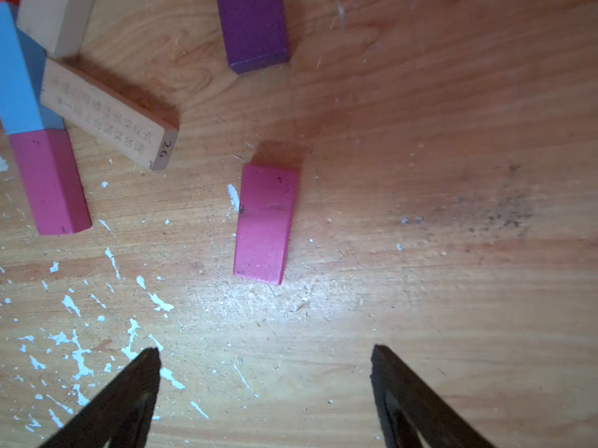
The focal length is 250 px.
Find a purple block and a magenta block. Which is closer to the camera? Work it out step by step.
Purple block: pixel (252, 17), depth: about 11.3 cm
Magenta block: pixel (42, 148), depth: about 15.1 cm
Depths: 11.3 < 15.1
Closer to the camera: purple block
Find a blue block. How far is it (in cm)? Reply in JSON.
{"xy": [12, 56], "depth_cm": 14.0}
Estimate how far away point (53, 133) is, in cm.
15.3
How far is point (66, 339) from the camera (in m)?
0.210
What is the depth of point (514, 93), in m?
0.114
